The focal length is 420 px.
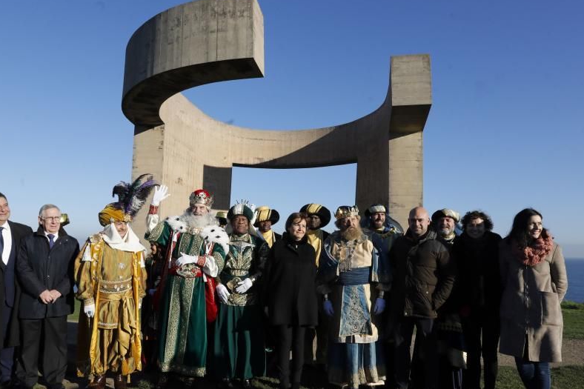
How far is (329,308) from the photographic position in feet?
12.9

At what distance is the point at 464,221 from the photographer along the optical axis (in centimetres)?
403

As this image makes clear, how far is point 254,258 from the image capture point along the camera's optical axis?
4058 millimetres

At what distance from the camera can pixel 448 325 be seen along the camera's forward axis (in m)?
3.66

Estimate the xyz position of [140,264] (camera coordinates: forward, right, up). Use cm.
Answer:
(392, -144, -66)

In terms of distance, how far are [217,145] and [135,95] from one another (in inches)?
197

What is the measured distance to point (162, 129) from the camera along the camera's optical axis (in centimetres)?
1009

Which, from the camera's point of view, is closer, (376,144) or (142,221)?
(142,221)

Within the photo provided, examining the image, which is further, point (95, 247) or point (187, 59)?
point (187, 59)

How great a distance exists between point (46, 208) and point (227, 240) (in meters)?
1.69

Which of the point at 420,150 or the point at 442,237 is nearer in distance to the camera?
the point at 442,237

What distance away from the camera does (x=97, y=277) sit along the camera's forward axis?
3.67 meters

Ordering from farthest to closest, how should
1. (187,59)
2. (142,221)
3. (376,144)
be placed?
1. (376,144)
2. (142,221)
3. (187,59)

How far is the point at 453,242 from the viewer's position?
382cm

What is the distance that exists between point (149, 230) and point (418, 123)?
7.19 metres

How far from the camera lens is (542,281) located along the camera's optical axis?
325cm

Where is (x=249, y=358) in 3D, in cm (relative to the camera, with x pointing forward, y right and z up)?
(389, -40, -155)

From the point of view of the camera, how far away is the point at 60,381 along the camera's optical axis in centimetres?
363

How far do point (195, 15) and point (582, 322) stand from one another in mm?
9742

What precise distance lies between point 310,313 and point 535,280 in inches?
70.1

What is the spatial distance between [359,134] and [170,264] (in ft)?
31.3

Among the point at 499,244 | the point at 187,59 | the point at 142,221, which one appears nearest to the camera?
the point at 499,244

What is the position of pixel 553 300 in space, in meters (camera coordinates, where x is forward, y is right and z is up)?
(3.21, 1.92, -0.78)
